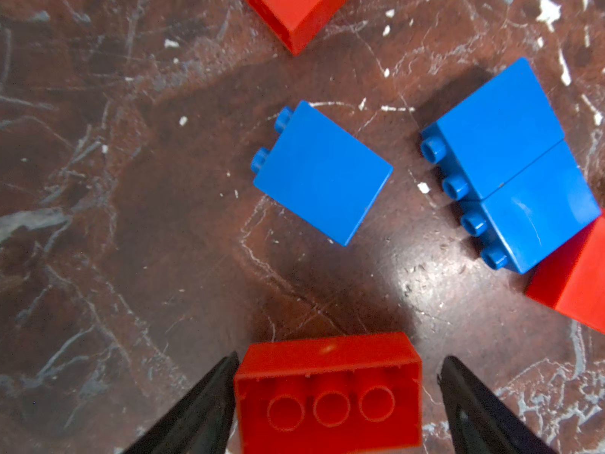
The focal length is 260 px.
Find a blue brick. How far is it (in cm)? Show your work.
Pixel: (322, 174)
Edge pixels: (276, 141), (371, 206)
Span in the image = √((371 - 276)² + (206 - 141)²) = 115 px
Real span ≈ 3.8 cm
Distance from the camera = focal length × real span / span in the image = 260 × 3.8 / 115 = 8.6 cm
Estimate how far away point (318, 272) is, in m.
0.107
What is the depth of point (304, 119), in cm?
8.6
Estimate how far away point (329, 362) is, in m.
0.089
